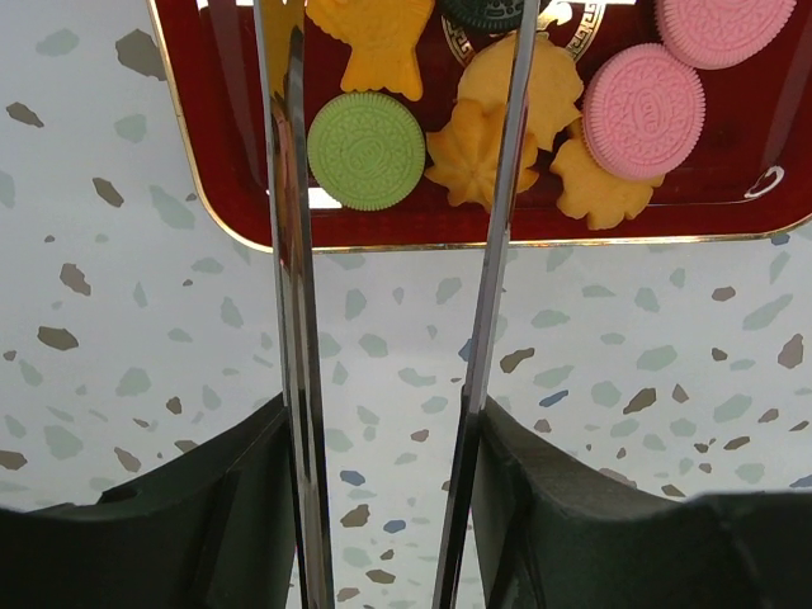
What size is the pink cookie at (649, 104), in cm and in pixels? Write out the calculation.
Real size ≈ 4.3 cm
Edges: (602, 167), (681, 63)
Size in the image = √((681 − 602)² + (167 − 63)²) = 131 px
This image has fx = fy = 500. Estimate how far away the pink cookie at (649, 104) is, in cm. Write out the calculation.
Depth = focal length × real size / size in the image = 500 × 4.3 / 131 = 16.4 cm
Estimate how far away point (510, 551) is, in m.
0.077
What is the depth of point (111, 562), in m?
0.048
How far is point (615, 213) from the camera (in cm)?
18.1
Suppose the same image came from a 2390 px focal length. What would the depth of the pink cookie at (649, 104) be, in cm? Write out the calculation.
Depth = focal length × real size / size in the image = 2390 × 4.3 / 131 = 78.5 cm
